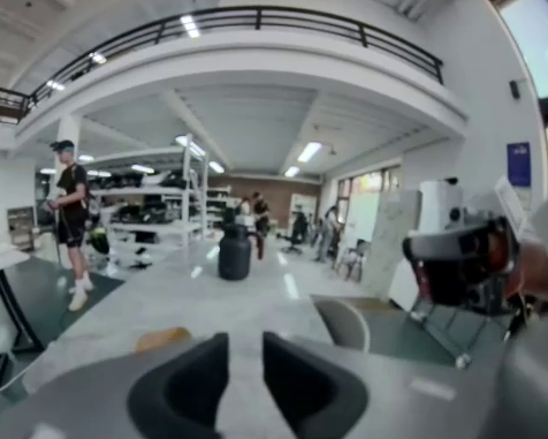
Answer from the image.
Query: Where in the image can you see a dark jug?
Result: <234, 255>
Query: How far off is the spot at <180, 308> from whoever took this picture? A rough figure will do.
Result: ~0.4 m
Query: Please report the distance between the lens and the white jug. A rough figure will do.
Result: no white jug in this image
